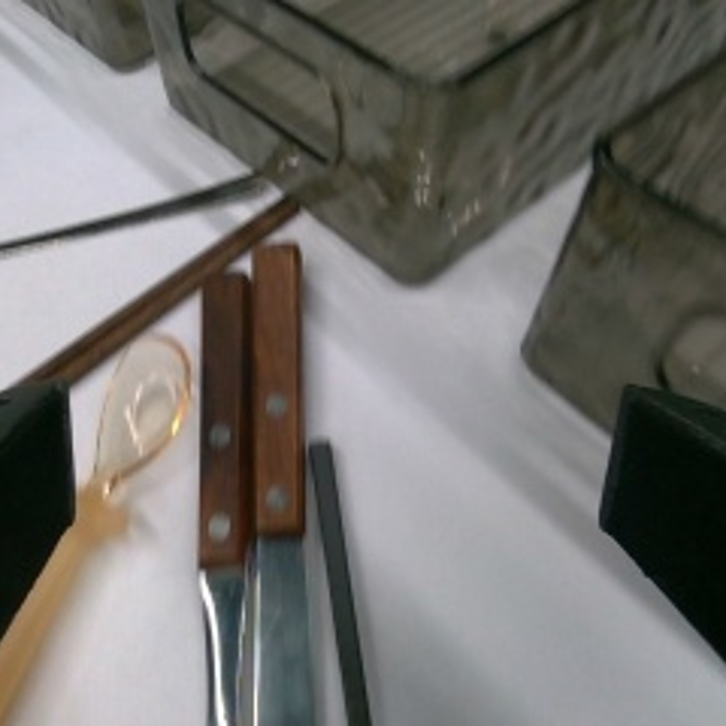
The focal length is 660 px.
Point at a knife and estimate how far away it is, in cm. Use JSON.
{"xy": [225, 294], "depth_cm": 21.0}
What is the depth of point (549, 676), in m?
0.152
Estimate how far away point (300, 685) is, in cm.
15.5
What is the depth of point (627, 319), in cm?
15.2
